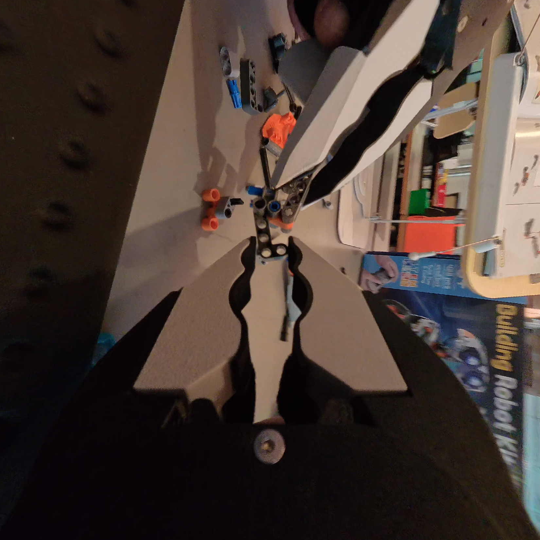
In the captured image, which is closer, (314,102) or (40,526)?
(40,526)

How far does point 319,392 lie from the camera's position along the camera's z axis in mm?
72

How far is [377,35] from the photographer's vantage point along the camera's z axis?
0.101m

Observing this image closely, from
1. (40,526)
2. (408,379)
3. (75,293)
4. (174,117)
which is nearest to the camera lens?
(40,526)

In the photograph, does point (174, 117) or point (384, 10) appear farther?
point (174, 117)

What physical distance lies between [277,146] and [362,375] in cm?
19.8

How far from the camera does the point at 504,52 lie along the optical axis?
0.933 feet

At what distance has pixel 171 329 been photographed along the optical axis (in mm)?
79

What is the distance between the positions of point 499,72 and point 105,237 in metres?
0.413

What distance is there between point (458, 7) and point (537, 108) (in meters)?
0.277

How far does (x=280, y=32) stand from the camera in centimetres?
21.5

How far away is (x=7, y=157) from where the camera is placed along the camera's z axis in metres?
0.076

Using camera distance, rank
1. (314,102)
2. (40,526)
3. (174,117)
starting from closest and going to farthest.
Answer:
(40,526), (314,102), (174,117)

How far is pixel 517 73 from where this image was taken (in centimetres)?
26.8

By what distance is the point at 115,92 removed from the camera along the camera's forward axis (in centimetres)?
9.8

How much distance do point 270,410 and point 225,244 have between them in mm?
169

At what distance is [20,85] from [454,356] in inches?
19.23

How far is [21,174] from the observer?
7.9 cm

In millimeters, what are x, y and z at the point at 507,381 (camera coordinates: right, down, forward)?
(312, 147, 347)

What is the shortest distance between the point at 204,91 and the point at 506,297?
455 millimetres

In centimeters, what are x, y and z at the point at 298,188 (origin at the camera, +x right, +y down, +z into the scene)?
(1.5, -4.4, 14.0)

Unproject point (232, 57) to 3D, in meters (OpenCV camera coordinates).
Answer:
(-0.024, -0.135, 0.164)
